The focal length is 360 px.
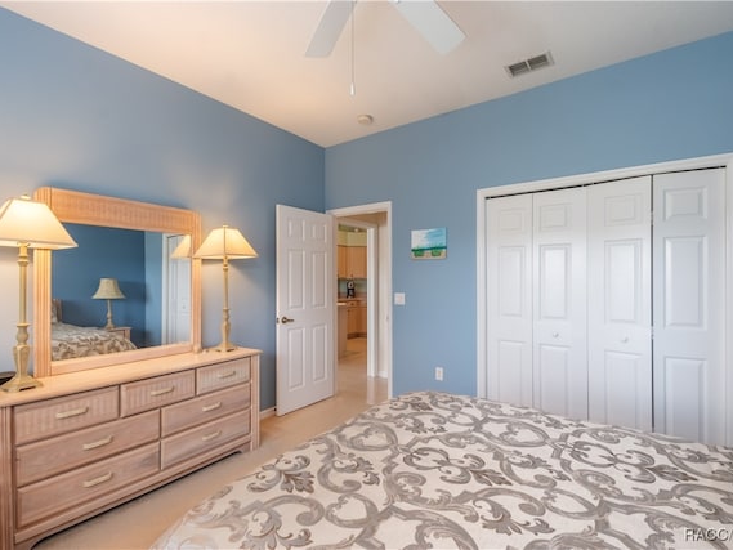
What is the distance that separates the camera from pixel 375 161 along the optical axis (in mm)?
3746

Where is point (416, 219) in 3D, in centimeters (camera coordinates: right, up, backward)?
(48, 53, -348)

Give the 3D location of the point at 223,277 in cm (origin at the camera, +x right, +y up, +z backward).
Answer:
(-122, -2, -309)

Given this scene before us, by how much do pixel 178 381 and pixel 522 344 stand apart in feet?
8.37

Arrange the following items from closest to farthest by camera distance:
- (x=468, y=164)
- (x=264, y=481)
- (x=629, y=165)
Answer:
(x=264, y=481) → (x=629, y=165) → (x=468, y=164)

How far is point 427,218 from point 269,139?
5.54ft

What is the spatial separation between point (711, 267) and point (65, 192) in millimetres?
3971

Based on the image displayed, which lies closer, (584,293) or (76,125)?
(76,125)

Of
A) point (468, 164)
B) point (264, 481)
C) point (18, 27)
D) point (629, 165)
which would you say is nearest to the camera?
point (264, 481)

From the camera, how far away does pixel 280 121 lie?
11.3 ft

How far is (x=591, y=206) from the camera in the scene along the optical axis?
2679mm

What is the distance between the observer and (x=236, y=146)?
320 centimetres

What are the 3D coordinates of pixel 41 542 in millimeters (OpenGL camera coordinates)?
(-1596, -1317, -1787)

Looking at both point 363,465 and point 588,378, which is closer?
point 363,465

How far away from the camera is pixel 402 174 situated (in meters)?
3.58

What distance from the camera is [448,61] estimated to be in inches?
98.7

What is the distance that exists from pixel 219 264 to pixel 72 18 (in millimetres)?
1759

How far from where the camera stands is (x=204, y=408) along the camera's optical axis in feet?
7.95

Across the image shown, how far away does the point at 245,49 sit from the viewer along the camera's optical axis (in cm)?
236

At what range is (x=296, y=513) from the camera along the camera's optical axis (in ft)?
3.25

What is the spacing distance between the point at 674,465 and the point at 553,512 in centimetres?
60

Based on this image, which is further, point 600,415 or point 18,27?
point 600,415

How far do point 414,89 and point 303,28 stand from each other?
1.05 m
